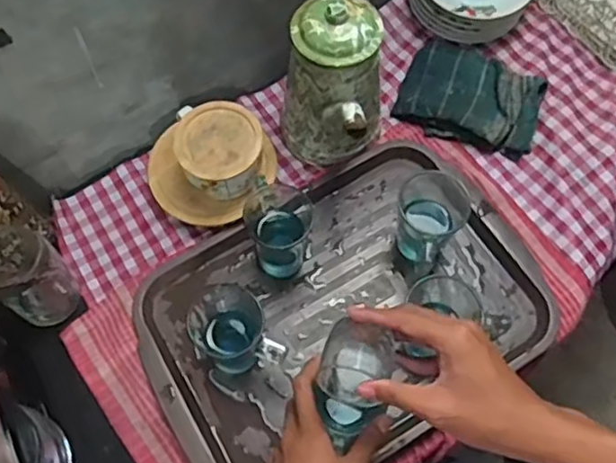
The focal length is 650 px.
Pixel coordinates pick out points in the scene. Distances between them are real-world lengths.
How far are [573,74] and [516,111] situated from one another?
10.5 centimetres

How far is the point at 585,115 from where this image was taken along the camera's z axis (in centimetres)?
81.8

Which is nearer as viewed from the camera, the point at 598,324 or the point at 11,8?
the point at 11,8

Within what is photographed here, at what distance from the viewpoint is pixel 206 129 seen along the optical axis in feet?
2.37

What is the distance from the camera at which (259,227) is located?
709mm

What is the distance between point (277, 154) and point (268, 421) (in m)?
0.33

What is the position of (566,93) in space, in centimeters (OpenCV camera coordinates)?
(32.9, -17.6, 83.2)

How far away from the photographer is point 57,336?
740 millimetres

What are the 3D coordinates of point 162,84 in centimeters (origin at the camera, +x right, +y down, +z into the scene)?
(-17.8, -17.9, 77.4)

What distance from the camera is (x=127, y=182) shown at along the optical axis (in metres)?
0.81

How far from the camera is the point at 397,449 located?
2.258ft

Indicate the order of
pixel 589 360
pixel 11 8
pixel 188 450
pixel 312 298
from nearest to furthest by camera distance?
pixel 11 8 < pixel 188 450 < pixel 312 298 < pixel 589 360

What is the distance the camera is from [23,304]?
2.390 ft

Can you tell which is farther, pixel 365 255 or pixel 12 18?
pixel 365 255

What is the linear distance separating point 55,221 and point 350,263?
366 mm

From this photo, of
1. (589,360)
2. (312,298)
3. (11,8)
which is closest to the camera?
(11,8)

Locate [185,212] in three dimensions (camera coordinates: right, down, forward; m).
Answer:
(-0.148, -0.023, 0.770)

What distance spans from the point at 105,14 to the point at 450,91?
43.6 centimetres

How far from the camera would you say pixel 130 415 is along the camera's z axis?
0.70 metres

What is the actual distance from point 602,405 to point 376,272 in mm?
936

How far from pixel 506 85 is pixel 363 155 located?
19.6 cm

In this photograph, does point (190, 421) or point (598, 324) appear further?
point (598, 324)

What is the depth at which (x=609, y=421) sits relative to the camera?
1.45 m
